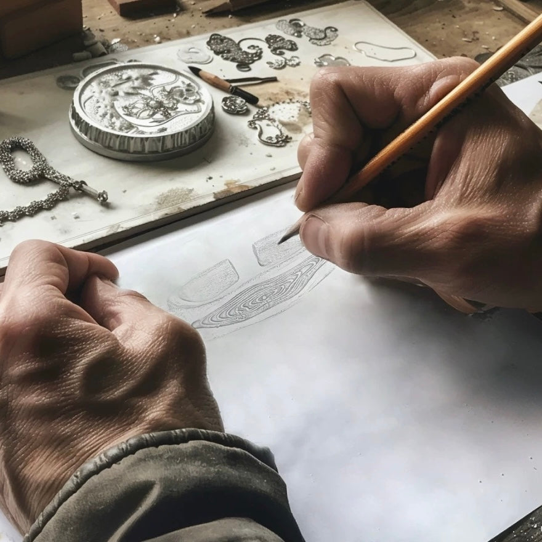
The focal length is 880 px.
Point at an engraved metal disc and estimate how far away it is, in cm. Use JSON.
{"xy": [141, 112], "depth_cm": 50.6}
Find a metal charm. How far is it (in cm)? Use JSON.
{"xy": [308, 31], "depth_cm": 60.5}
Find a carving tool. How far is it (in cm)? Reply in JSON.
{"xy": [223, 85], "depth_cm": 54.5}
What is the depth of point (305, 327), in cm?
44.0
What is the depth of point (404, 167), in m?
0.450
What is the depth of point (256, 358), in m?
0.427
